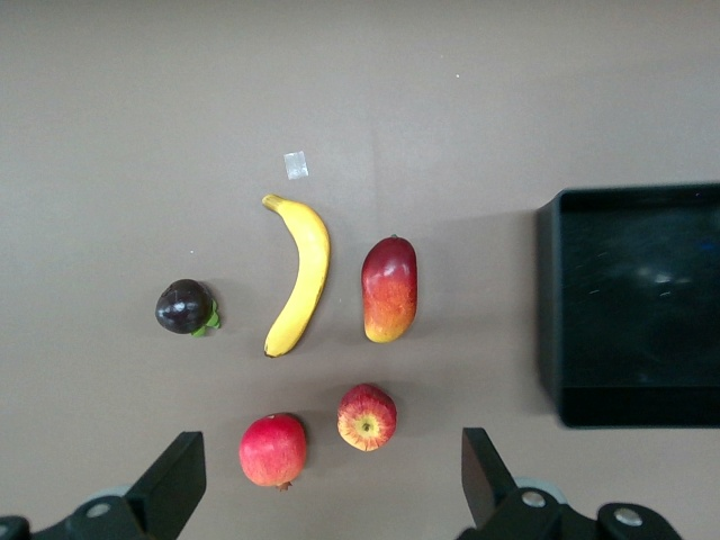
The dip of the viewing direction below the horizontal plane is 85 degrees.
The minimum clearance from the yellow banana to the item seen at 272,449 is 0.070 m.
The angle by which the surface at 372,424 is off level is 5 degrees.
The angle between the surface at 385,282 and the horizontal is 9 degrees.
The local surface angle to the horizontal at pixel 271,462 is 13 degrees.
